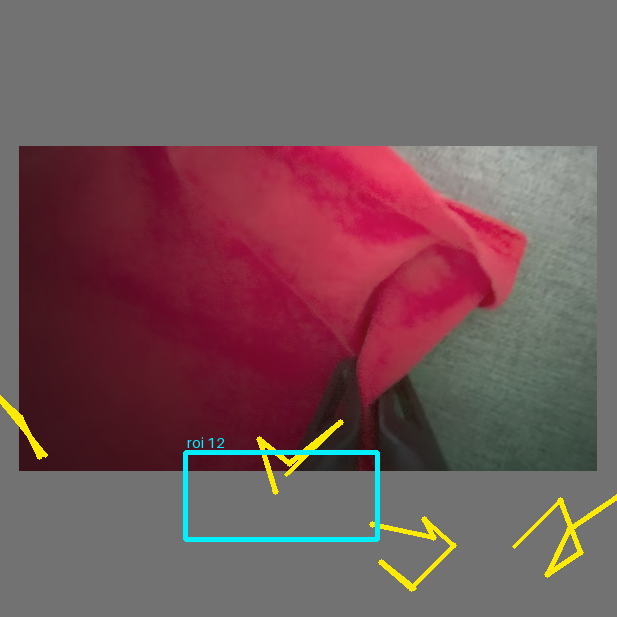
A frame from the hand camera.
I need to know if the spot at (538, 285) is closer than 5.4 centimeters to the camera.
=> no
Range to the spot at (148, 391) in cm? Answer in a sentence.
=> From the lens, the spot at (148, 391) is about 10.4 centimeters away.
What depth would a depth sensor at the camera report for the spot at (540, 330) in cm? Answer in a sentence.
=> Looking through the camera, the spot at (540, 330) is about 9.7 centimeters away.
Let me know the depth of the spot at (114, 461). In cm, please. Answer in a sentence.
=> Seen from the camera, the spot at (114, 461) lies at a depth of 10.6 centimeters.
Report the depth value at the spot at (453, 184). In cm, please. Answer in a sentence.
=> The spot at (453, 184) sits 10.3 centimeters from the camera.
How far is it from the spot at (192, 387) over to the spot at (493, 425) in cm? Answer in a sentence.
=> The estimated distance from the spot at (493, 425) to the spot at (192, 387) is 7.7 centimeters.
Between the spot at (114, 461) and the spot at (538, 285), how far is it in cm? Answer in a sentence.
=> Between the spot at (538, 285) and the spot at (114, 461), the distance is 11.7 centimeters.
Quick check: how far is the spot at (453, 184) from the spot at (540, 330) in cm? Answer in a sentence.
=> Going straight from the spot at (453, 184) to the spot at (540, 330) covers 4.5 centimeters.
